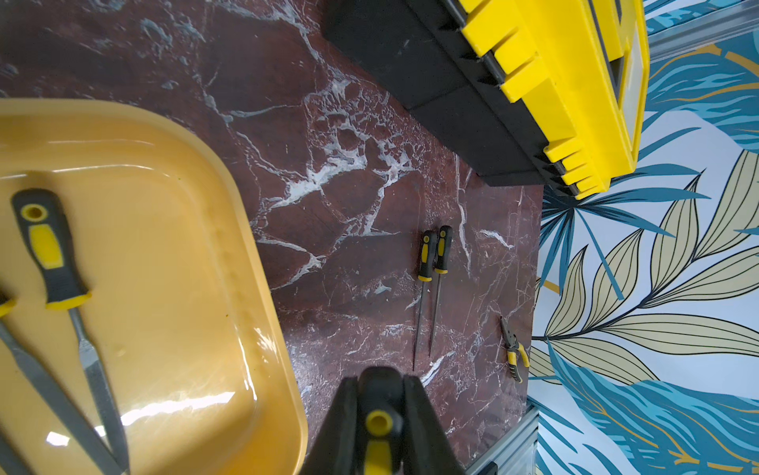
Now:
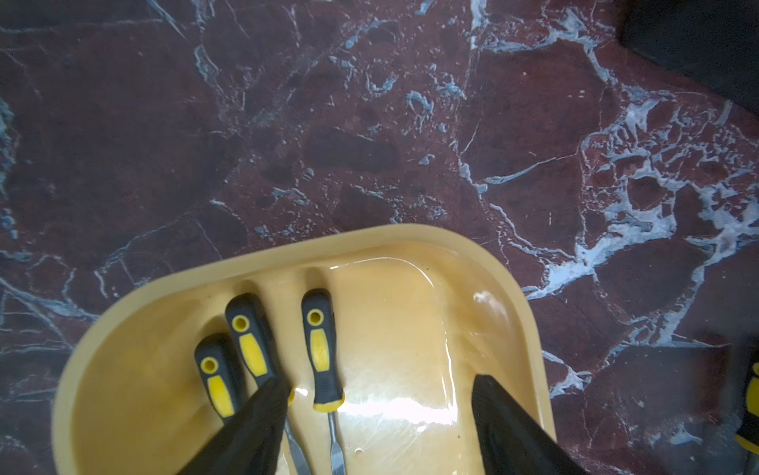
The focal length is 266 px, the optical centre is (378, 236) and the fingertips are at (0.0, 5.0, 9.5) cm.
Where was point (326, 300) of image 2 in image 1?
[51, 198]
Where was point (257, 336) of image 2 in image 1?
out of view
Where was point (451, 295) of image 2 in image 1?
[203, 199]
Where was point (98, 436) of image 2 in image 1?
out of view
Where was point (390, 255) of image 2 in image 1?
[134, 161]
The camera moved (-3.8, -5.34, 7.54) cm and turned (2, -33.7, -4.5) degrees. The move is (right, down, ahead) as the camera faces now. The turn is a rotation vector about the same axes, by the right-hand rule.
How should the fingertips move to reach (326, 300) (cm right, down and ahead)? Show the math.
Match in image 1: (51, 198)
Lens distortion: small
Corrected for the turn = (51, 198) rotated by (-2, 33.7, 4.5) degrees = (298, 207)
Shift in y = 207 - 300 = -93 px
Pixels from centre = 207 - 236 = -29 px
Depth = (focal length * move down - pixels from centre * move ahead) / shift = (266 * (-5.34) - (-29) * 7.54) / (-93) = (-1420.44 - (-218.66)) / (-93) = -1201.78 / (-93) = 12.9 cm
Right of the camera: about -2.5 cm
Down from the camera: about 2.9 cm
Offset = (right, down, depth) - fingertips = (-2.5, 2.9, 12.9) - (0.0, 5.0, 9.5) = (-2.5, -2.1, 3.4) cm
Between the fingers? no
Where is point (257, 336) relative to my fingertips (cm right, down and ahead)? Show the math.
Match in image 1: out of view, so can't triangulate
Depth by eye: about 13.5 cm
Right of the camera: about -6.2 cm
Down from the camera: about 4.8 cm
Offset = (right, down, depth) - fingertips = (-6.2, 4.8, 13.5) - (0.0, 5.0, 9.5) = (-6.2, -0.2, 4.0) cm
Between the fingers? no
